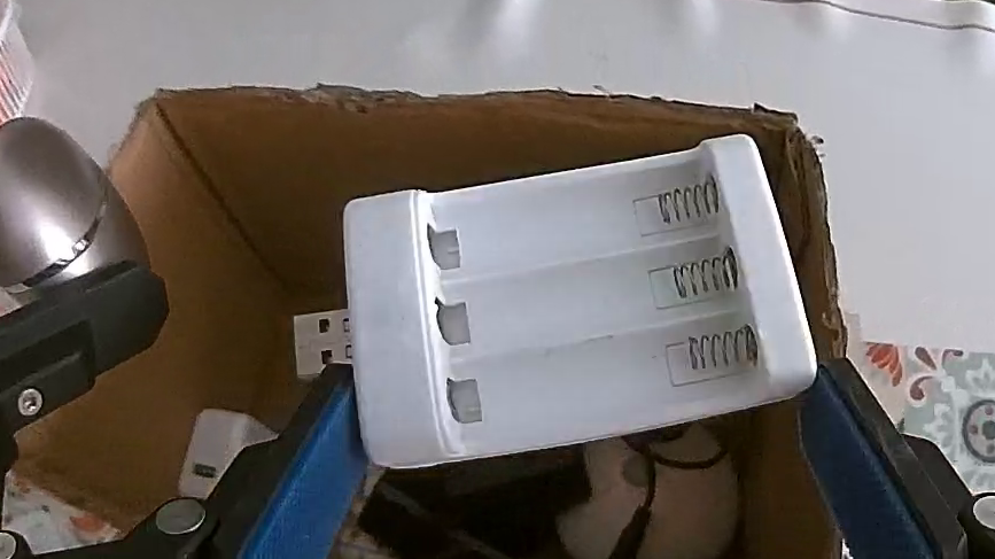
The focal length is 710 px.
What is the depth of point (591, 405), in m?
0.110
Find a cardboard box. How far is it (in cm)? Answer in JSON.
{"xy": [239, 185], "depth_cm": 26.1}
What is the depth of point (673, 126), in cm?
20.8
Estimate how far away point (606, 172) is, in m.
0.126
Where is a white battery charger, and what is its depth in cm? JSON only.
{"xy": [589, 304], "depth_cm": 11.7}
